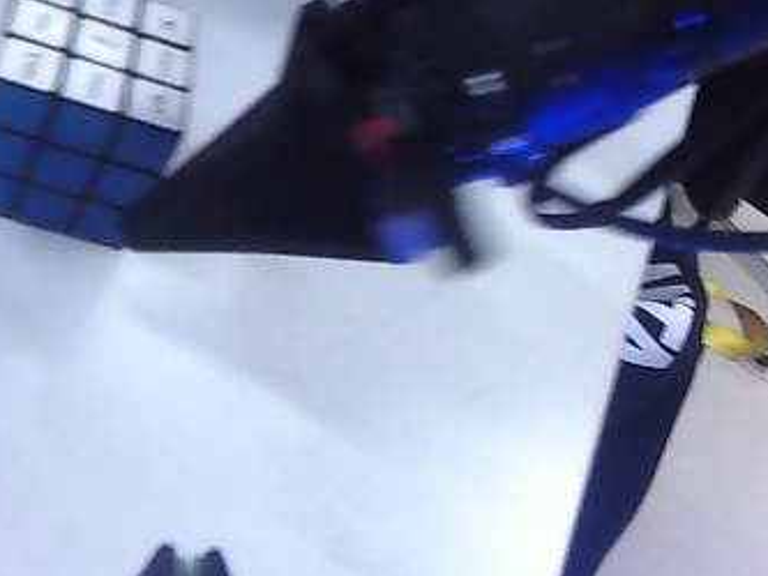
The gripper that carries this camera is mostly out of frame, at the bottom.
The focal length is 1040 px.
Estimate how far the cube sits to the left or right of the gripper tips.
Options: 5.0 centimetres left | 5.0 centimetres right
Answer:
5.0 centimetres left
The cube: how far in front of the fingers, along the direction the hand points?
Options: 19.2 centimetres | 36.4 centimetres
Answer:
19.2 centimetres
